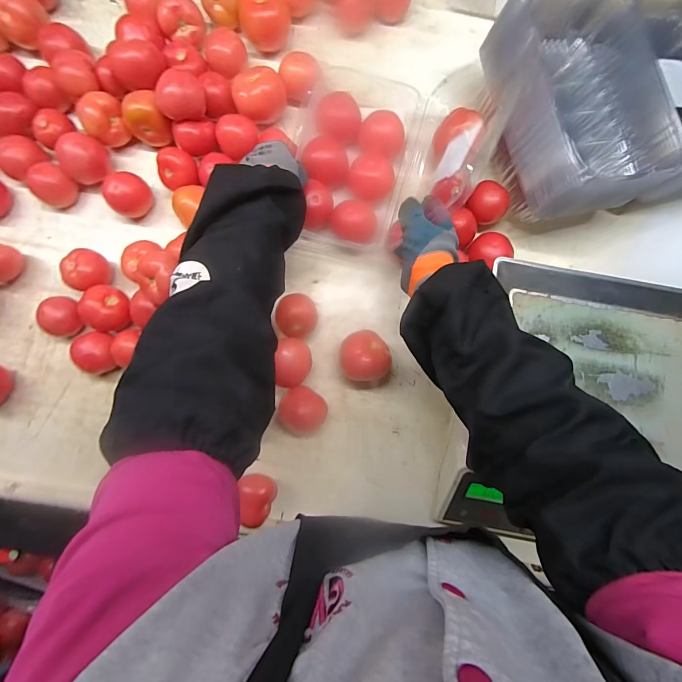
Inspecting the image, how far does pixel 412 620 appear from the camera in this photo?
0.626 feet

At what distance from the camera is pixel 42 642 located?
0.153 metres

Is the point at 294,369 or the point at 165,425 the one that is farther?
the point at 294,369

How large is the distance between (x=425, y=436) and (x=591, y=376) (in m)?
0.233

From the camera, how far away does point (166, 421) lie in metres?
0.233

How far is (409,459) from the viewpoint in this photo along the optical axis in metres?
0.530

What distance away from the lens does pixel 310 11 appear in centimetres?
58.1

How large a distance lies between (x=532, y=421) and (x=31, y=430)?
69.2cm

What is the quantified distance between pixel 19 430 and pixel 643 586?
75.2 cm

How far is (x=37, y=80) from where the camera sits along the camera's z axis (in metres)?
0.513

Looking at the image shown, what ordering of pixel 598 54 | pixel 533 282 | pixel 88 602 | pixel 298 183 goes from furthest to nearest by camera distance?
pixel 598 54 > pixel 533 282 > pixel 298 183 > pixel 88 602

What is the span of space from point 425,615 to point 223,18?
31.37 inches

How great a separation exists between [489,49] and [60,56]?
625 mm

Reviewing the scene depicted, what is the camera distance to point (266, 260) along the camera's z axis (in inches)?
14.16

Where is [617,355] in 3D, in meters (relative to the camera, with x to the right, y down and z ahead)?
(0.344, 0.018, 0.428)

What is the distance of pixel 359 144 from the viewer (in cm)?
52.9

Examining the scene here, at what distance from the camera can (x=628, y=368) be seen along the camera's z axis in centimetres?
42.7

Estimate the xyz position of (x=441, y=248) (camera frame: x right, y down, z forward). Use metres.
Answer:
(0.111, -0.102, 0.378)

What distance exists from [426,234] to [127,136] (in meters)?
0.507

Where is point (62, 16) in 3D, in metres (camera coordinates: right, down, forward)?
(-0.459, -0.535, 0.568)

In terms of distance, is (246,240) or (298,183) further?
(298,183)

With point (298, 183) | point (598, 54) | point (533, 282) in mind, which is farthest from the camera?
point (598, 54)
